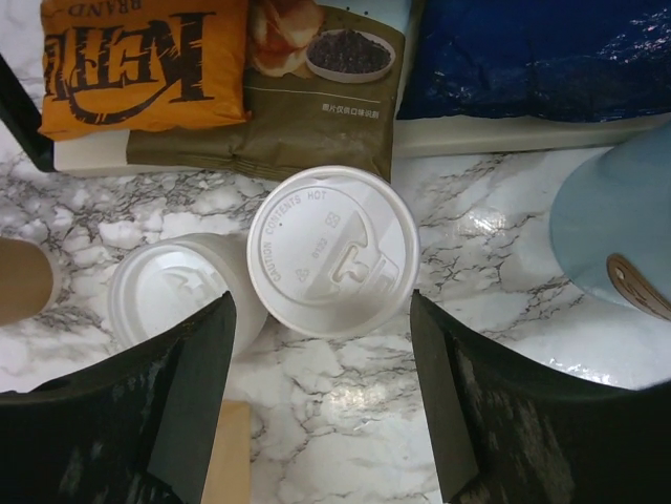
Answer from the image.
What gripper opening do I need for the separate white lid at (x=333, y=242), in meters? Answer: 0.09
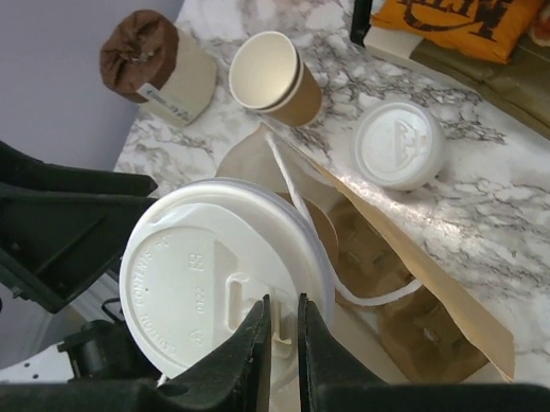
What gripper opening do I need for the tan cup, in meters? Answer: 0.08
